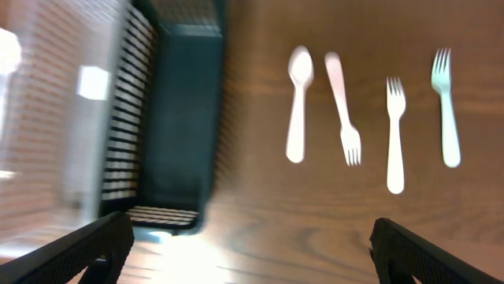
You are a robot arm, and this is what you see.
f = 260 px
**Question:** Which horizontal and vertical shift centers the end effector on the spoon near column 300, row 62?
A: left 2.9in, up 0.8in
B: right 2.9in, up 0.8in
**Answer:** B

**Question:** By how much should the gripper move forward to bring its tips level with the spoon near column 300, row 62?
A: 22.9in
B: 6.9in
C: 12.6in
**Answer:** C

